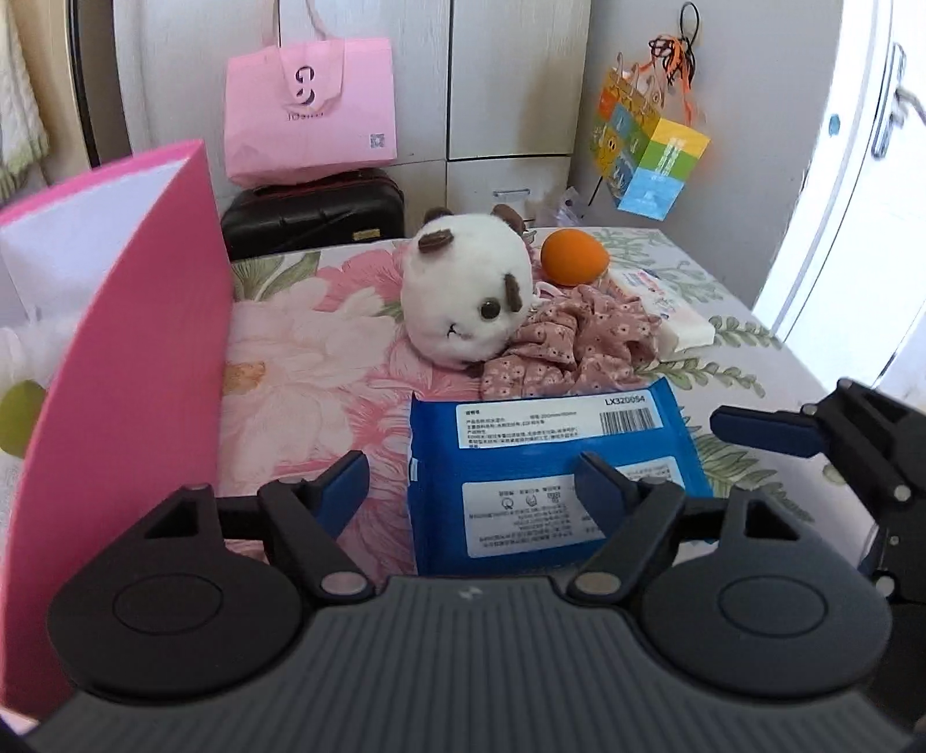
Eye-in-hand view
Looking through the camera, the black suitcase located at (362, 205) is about 28.0 inches away.
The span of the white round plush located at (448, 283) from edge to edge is 2.5 inches.
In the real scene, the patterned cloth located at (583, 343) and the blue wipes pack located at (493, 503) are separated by 3.8 inches, point to point.
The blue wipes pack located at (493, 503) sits 6.2 inches from the camera.
